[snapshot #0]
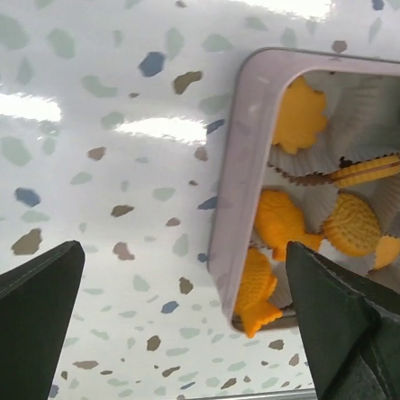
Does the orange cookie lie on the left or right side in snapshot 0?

right

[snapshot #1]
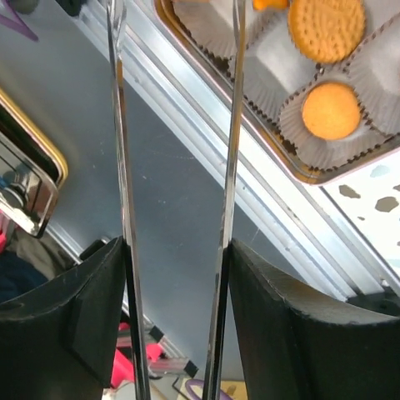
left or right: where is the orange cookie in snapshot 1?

right

